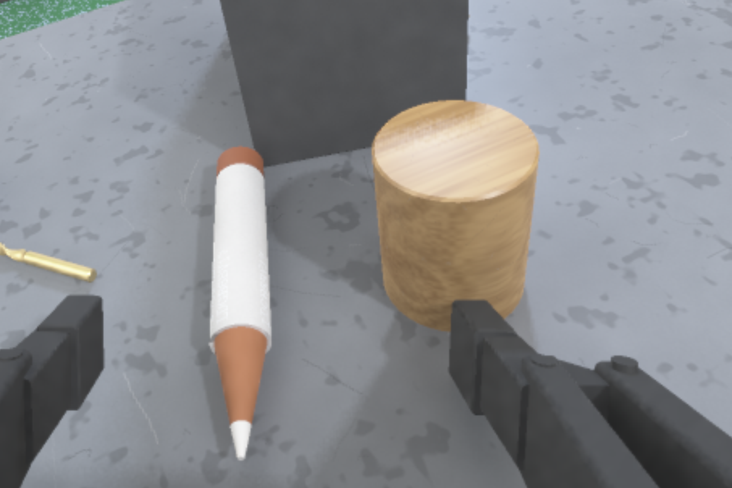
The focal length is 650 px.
Am I closer to the drill bit or to the cylinder? Should be the cylinder.
Determine the lateral and vertical displacement of the end effector required to align it with the marker in the gripper frame. Use cm. You'd go 1.0 cm to the left and 0.7 cm up.
Is the point at (283, 50) within 3 cm of the gripper's line of approach? Yes or no? No
Sideways distance, fingertips to the point at (44, 230) (cm)? 8.4 cm to the left, approximately.
How far does the hand have to reach forward to get level with the marker (cm)? Roughly 1.7 cm ahead of the tips.
Project the fingertip-to-point at (283, 50) vector onto the approach axis: how long is it (cm)? 6.0 cm ahead.
Along the gripper's pointing direction, how far is the fingertip plane from the point at (44, 230) (cm)? Still 7.4 cm.
